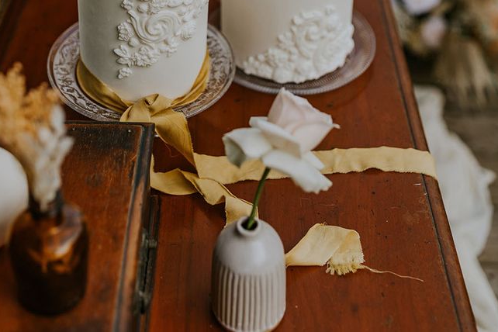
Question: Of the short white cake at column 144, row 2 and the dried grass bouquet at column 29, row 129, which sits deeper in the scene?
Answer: short white cake

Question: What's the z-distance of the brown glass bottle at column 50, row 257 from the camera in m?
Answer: 1.01

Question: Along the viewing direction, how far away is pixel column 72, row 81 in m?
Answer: 1.33

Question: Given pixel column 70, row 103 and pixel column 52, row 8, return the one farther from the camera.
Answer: pixel column 52, row 8

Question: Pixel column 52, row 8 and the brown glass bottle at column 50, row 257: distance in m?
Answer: 0.55

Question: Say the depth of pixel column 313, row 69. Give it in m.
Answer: 1.38

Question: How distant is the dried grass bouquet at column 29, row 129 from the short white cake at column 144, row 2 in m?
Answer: 0.25

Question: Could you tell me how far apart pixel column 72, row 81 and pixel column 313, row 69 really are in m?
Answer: 0.25

